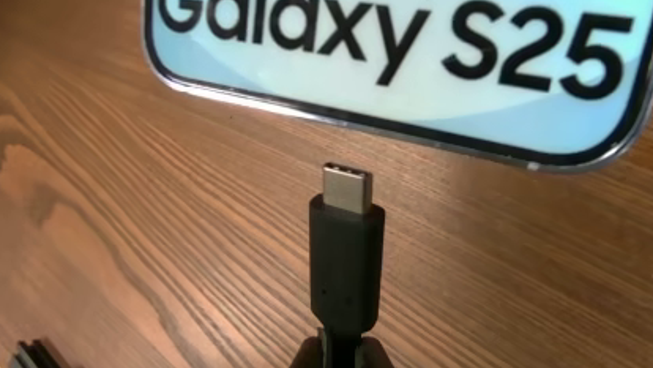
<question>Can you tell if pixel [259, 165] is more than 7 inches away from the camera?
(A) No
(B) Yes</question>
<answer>B</answer>
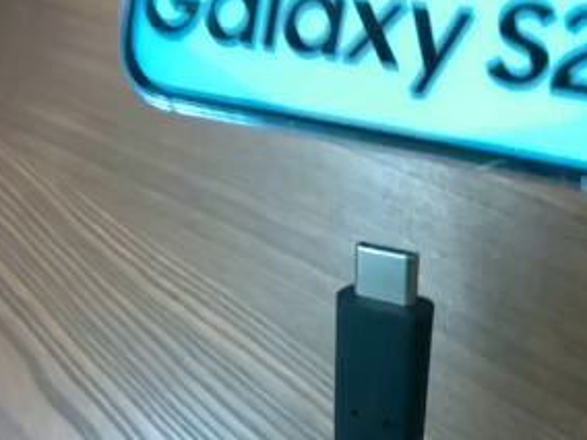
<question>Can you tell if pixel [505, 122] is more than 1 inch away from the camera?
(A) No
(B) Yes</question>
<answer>B</answer>
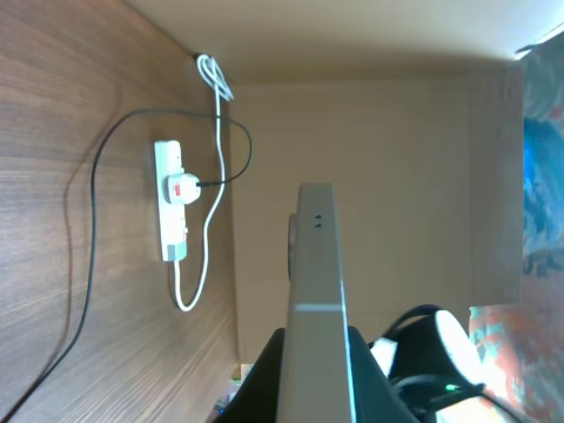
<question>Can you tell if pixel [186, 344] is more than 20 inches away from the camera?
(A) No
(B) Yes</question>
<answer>B</answer>
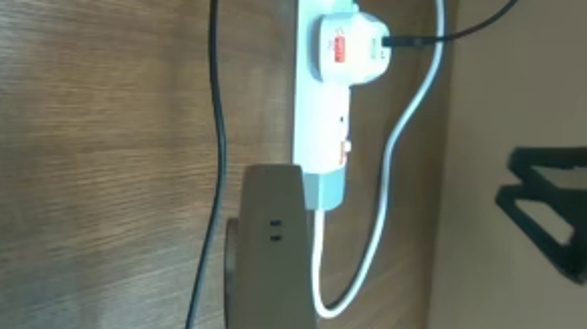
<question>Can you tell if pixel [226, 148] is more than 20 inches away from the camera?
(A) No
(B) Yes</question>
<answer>A</answer>
